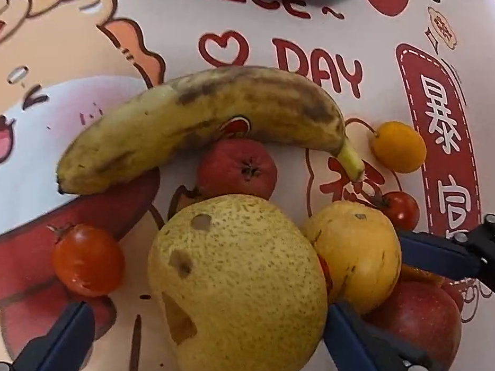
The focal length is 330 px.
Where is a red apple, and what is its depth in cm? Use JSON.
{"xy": [234, 166], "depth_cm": 12.9}
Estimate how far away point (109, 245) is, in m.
0.120
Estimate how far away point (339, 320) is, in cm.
10.1
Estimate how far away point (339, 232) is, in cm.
12.3
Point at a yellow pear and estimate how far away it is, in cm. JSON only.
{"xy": [234, 276], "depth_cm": 9.3}
